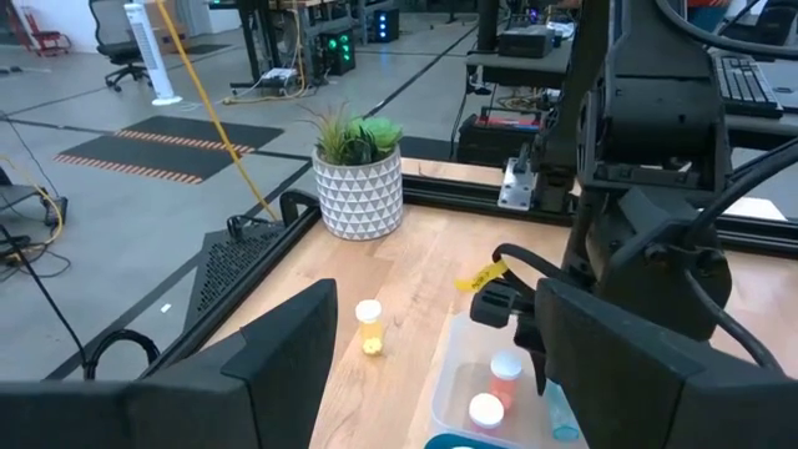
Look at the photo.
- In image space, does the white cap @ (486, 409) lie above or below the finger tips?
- below
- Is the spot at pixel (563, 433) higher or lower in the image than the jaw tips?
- lower
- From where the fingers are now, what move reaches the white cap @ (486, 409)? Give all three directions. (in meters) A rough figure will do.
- 0.06 meters to the right; 0.19 meters down; 0.15 meters forward
